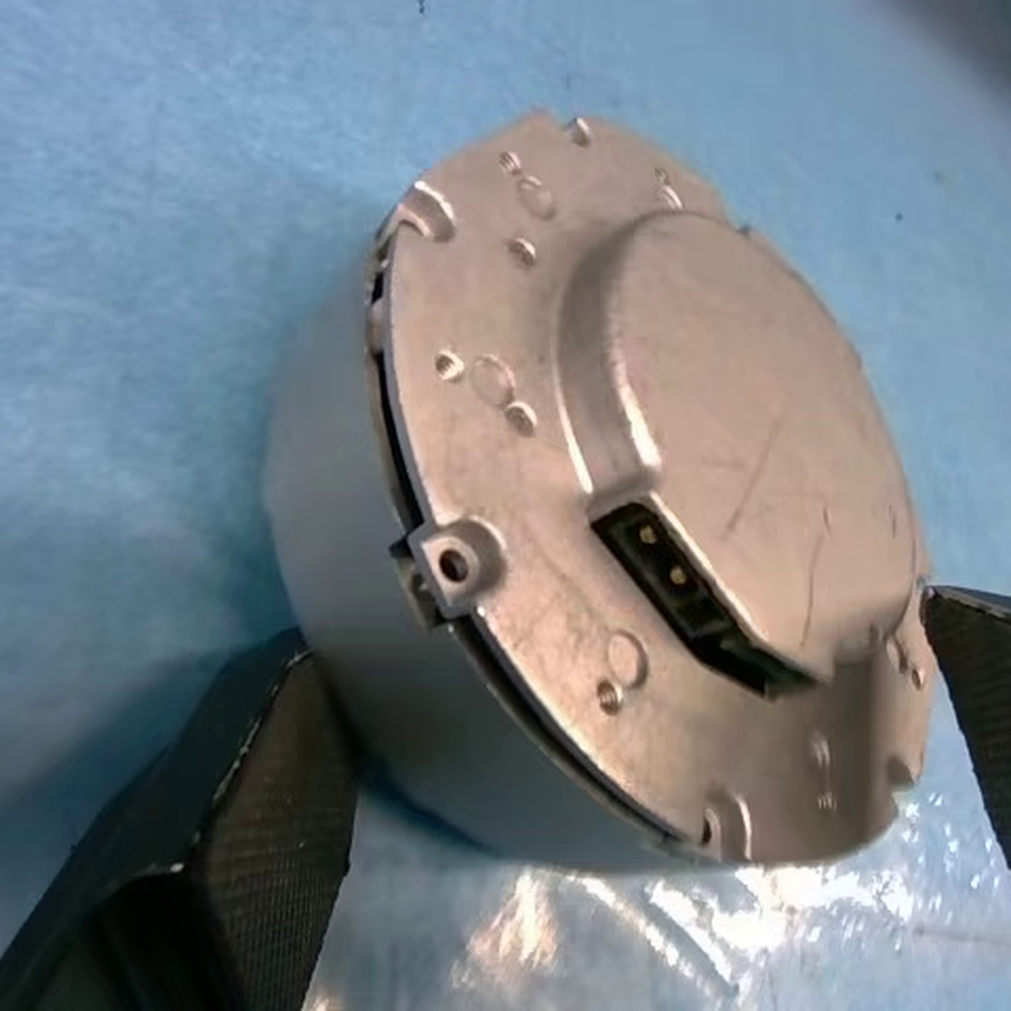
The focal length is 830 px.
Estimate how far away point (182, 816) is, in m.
0.063
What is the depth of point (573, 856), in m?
0.090
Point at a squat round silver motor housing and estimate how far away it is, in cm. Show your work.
Pixel: (597, 531)
Opposite edges: (446, 158), (727, 860)
Size in pixels = sqrt((727 - 446)**2 + (860 - 158)**2) = 756 px
Physical size ~ 8.1 cm
Depth = focal length * physical size / size in pixels = 830 * 8.1 / 756 = 8.9 cm
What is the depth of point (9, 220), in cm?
10.1
